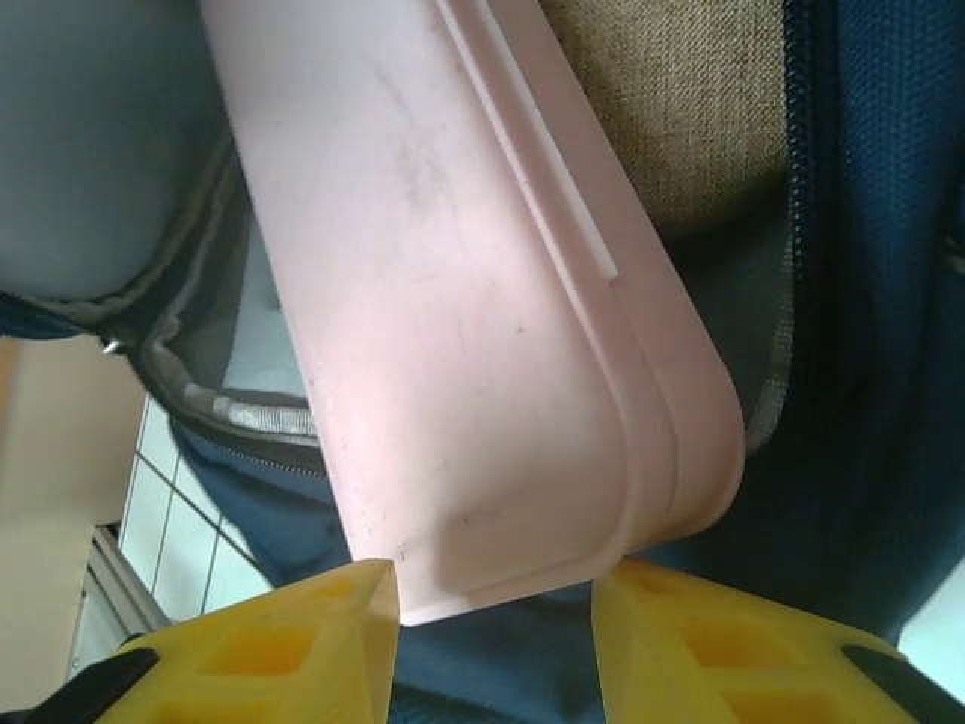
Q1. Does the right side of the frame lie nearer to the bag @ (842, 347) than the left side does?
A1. Yes.

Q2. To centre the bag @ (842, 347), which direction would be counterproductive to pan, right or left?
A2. Left.

